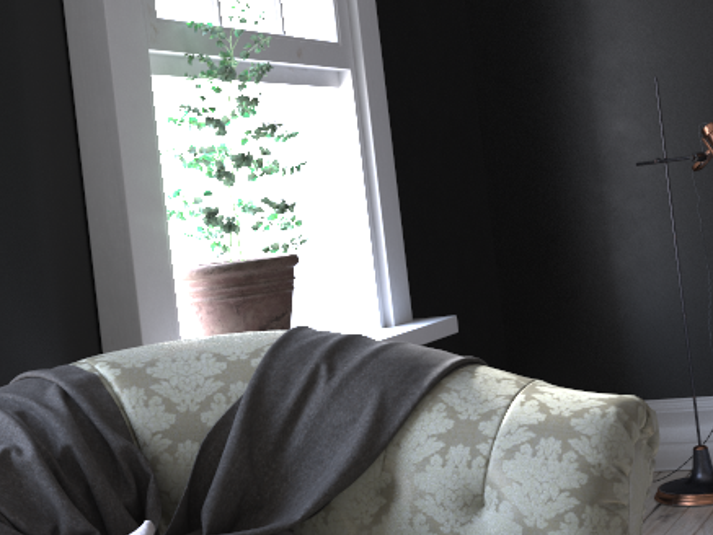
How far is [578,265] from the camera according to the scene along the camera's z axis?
684cm

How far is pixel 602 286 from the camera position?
680 cm

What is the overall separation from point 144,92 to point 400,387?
1.64 metres

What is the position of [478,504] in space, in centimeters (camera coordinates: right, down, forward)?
(23, 45, 275)

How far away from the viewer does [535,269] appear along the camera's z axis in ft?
22.7

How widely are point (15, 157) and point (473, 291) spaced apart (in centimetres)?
324

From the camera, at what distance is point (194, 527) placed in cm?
283

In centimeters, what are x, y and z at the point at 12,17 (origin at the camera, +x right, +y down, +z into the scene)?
(-91, -66, 387)

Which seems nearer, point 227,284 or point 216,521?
point 216,521

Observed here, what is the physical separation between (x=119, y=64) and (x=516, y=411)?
1.80 metres

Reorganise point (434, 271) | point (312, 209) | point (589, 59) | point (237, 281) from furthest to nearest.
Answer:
1. point (589, 59)
2. point (434, 271)
3. point (312, 209)
4. point (237, 281)

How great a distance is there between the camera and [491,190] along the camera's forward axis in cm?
699

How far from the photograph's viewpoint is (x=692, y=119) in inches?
258

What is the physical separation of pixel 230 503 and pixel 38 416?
392 millimetres

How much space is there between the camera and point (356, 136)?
18.0 ft

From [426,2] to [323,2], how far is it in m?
1.25

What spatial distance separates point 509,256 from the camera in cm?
698

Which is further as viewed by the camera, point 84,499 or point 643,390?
point 643,390

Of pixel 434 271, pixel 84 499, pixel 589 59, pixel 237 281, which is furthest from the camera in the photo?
pixel 589 59

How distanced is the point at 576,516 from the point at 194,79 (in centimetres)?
225

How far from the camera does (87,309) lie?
4066mm

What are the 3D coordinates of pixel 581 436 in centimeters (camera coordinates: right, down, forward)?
(42, 31, 269)

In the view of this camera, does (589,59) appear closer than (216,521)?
No
